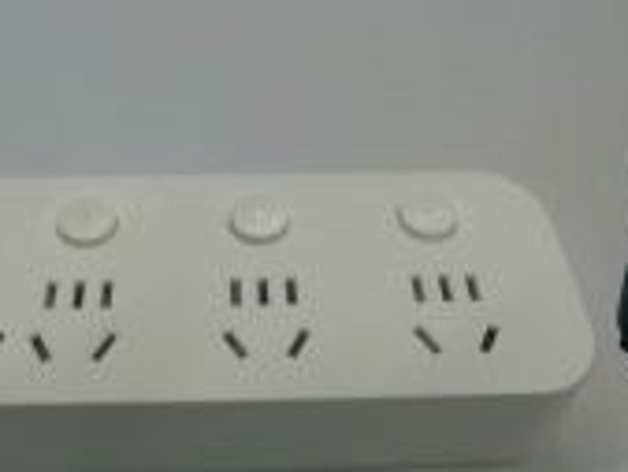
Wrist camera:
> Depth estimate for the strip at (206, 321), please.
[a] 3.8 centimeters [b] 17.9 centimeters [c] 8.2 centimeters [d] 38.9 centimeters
b
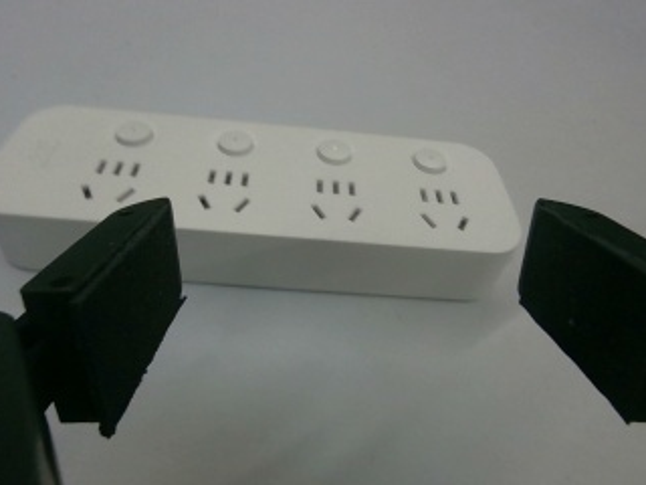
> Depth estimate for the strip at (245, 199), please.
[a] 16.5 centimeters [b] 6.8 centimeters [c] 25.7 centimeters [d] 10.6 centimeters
a
